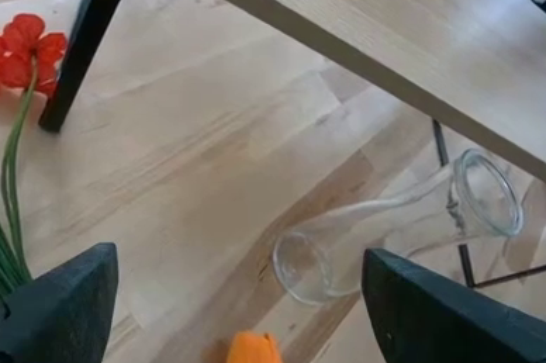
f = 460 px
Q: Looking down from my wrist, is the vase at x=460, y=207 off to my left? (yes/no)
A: no
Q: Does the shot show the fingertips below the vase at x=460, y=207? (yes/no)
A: yes
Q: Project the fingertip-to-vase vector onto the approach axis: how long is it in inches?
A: 4.8
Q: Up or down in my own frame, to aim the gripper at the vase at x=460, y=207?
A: down
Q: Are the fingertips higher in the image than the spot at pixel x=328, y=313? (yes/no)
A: yes
